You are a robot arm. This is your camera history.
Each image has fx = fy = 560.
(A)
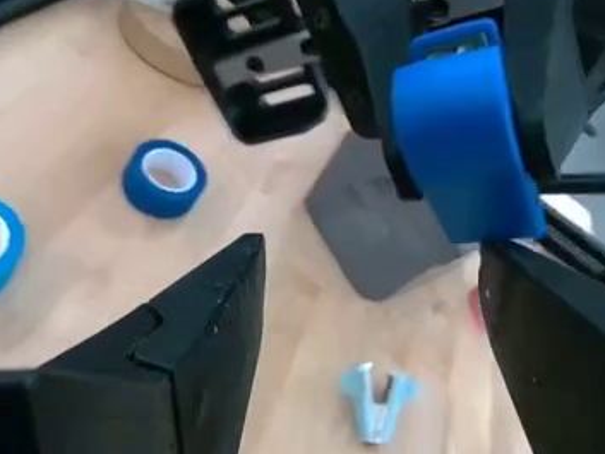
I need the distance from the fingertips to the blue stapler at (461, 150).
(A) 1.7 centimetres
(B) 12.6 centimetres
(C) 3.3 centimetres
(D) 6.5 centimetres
C
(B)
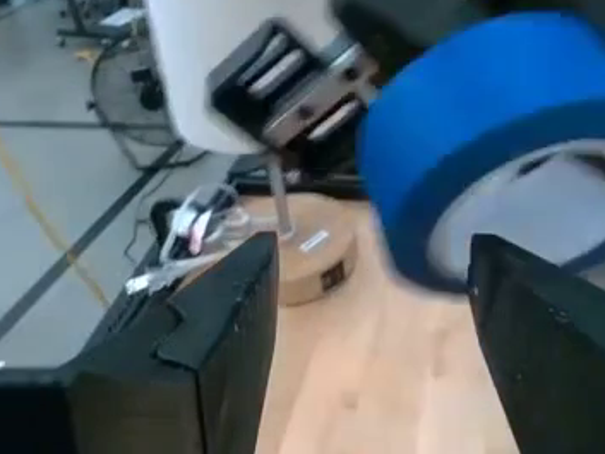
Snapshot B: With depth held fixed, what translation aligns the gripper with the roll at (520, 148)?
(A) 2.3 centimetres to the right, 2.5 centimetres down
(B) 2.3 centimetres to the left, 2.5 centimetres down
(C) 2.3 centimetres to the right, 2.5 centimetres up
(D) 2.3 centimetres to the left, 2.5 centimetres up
C
